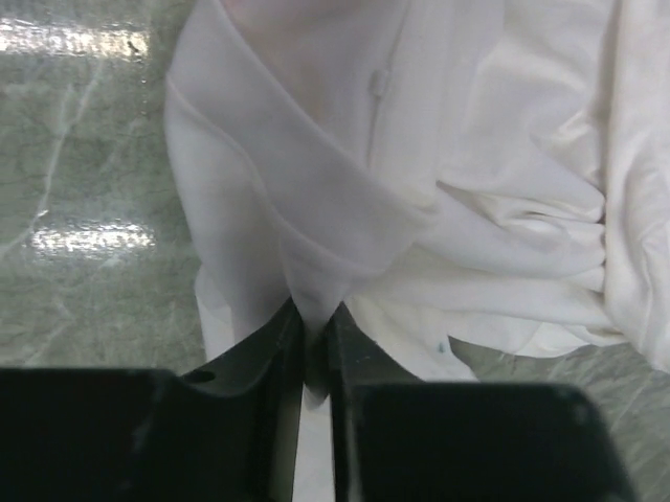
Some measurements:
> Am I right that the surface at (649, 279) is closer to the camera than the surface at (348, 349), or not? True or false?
false
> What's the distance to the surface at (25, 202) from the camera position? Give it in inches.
5.9
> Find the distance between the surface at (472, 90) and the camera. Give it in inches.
6.0
